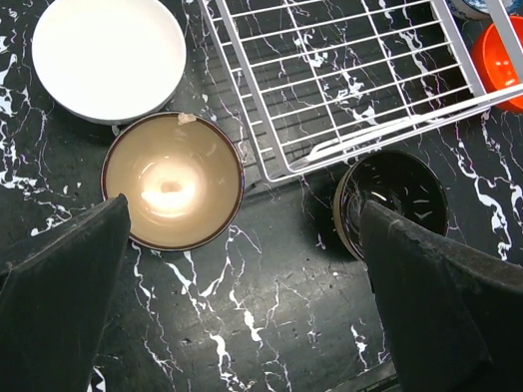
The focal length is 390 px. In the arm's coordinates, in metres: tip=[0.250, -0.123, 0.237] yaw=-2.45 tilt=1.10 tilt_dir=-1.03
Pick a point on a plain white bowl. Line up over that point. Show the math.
Plain white bowl: at (109, 45)
Going straight down, the gripper lands at: (182, 223)
Error right in the image ~ -0.068 m
Error up in the image ~ 0.138 m
Image right, in the arm's axes = (cos(yaw), sin(yaw)) = (cos(-2.45), sin(-2.45)) = (-0.770, -0.638)
Image up, in the arm's axes = (-sin(yaw), cos(yaw)) = (0.638, -0.770)
Move = error right * image right + error up * image up = -0.068 * (-0.770, -0.638) + 0.138 * (0.638, -0.770) = (0.140, -0.063) m
New position = tip + move = (0.250, -0.123) + (0.140, -0.063) = (0.390, -0.186) m
Length of the move = sqrt(0.140**2 + (-0.063)**2) = 0.154 m
Lined up before moving (within 0.02 m)? 0.154 >= 0.02, so no
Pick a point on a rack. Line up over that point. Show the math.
Rack: at (344, 55)
Going straight down, the gripper lands at: (182, 223)
Error right in the image ~ 0.175 m
Error up in the image ~ 0.190 m
Image right, in the arm's axes = (cos(yaw), sin(yaw)) = (cos(-2.45), sin(-2.45)) = (-0.770, -0.638)
Image up, in the arm's axes = (-sin(yaw), cos(yaw)) = (0.638, -0.770)
Move = error right * image right + error up * image up = 0.175 * (-0.770, -0.638) + 0.190 * (0.638, -0.770) = (-0.014, -0.258) m
New position = tip + move = (0.250, -0.123) + (-0.014, -0.258) = (0.236, -0.381) m
Length of the move = sqrt((-0.014)**2 + (-0.258)**2) = 0.258 m
Lined up before moving (within 0.02 m)? 0.258 >= 0.02, so no
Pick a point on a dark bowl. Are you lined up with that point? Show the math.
Dark bowl: at (388, 178)
Going straight down, the gripper lands at: (182, 223)
Error right in the image ~ 0.203 m
Error up in the image ~ 0.048 m
Image right, in the arm's axes = (cos(yaw), sin(yaw)) = (cos(-2.45), sin(-2.45)) = (-0.770, -0.638)
Image up, in the arm's axes = (-sin(yaw), cos(yaw)) = (0.638, -0.770)
Move = error right * image right + error up * image up = 0.203 * (-0.770, -0.638) + 0.048 * (0.638, -0.770) = (-0.126, -0.166) m
New position = tip + move = (0.250, -0.123) + (-0.126, -0.166) = (0.124, -0.289) m
Length of the move = sqrt((-0.126)**2 + (-0.166)**2) = 0.208 m
Lined up (within 0.02 m)? 0.208 >= 0.02, so no
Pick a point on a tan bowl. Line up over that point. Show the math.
Tan bowl: at (178, 172)
Going straight down, the gripper lands at: (182, 223)
Error right in the image ~ -0.005 m
Error up in the image ~ 0.047 m
Image right, in the arm's axes = (cos(yaw), sin(yaw)) = (cos(-2.45), sin(-2.45)) = (-0.770, -0.638)
Image up, in the arm's axes = (-sin(yaw), cos(yaw)) = (0.638, -0.770)
Move = error right * image right + error up * image up = -0.005 * (-0.770, -0.638) + 0.047 * (0.638, -0.770) = (0.034, -0.033) m
New position = tip + move = (0.250, -0.123) + (0.034, -0.033) = (0.284, -0.156) m
Length of the move = sqrt(0.034**2 + (-0.033)**2) = 0.047 m
Lined up before moving (within 0.02 m)? 0.047 >= 0.02, so no
